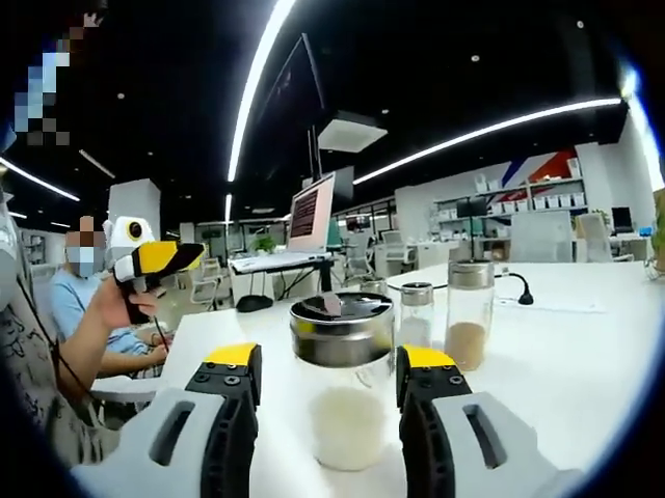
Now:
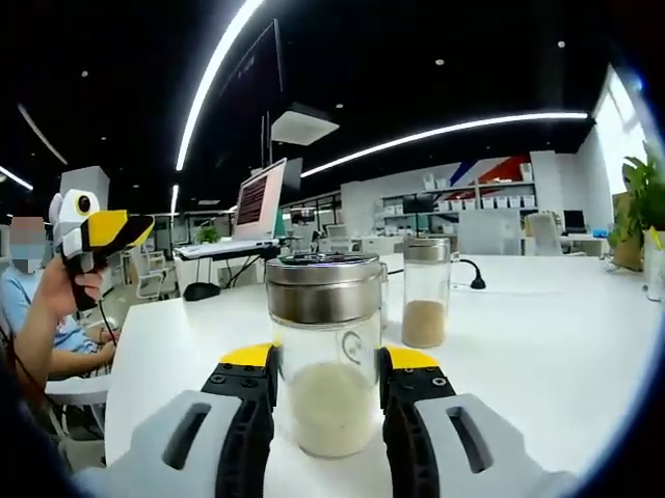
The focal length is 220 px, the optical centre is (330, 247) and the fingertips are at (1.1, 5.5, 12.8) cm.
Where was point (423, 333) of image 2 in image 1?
[464, 355]
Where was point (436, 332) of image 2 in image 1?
[477, 354]
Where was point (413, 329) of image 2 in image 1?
[454, 351]
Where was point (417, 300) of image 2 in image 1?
[460, 322]
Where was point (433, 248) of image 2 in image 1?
[476, 274]
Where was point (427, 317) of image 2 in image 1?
[469, 340]
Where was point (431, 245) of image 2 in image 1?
[474, 271]
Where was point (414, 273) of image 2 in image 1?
[457, 297]
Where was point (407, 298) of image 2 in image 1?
[450, 321]
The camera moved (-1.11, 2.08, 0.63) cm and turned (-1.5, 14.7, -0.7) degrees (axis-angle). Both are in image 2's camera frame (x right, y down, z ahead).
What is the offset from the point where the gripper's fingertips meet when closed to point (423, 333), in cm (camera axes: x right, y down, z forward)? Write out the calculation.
In image 1: (464, 355)
Lens distortion: too large to triangulate
Depth ≈ 21.7 cm
Right of the camera ≈ 10.5 cm
Down from the camera ≈ 9.6 cm
Offset = (right, down, depth) − fingertips = (10.5, 9.6, 21.7) − (1.1, 5.5, 12.8) = (9.4, 4.1, 8.9) cm
Between the fingers? no
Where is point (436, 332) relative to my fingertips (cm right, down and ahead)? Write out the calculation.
In image 1: (477, 354)
Lens distortion: too large to triangulate
Depth ≈ 21.5 cm
Right of the camera ≈ 12.2 cm
Down from the camera ≈ 9.6 cm
Offset = (right, down, depth) − fingertips = (12.2, 9.6, 21.5) − (1.1, 5.5, 12.8) = (11.1, 4.1, 8.7) cm
Between the fingers? no
